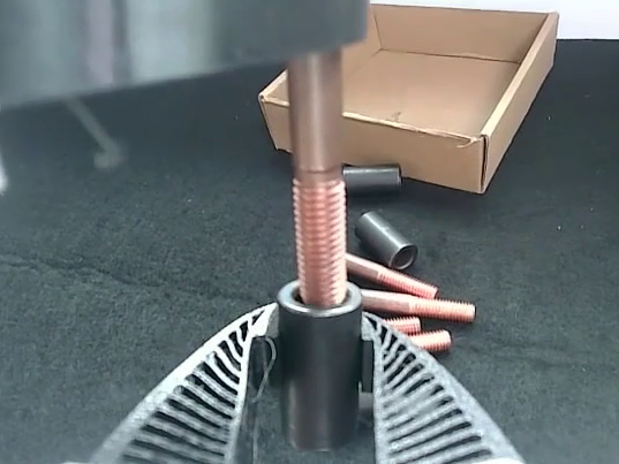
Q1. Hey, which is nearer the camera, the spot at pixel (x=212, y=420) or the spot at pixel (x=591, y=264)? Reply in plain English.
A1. Of the spot at pixel (x=212, y=420) and the spot at pixel (x=591, y=264), nearest the camera position is the spot at pixel (x=212, y=420).

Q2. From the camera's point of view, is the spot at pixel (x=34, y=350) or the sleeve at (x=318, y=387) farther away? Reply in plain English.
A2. Between the sleeve at (x=318, y=387) and the spot at pixel (x=34, y=350), the one lying at greater depth is the spot at pixel (x=34, y=350).

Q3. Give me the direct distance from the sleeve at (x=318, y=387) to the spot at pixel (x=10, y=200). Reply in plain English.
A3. Measured in 3D, the distance from the sleeve at (x=318, y=387) to the spot at pixel (x=10, y=200) is 368 mm.

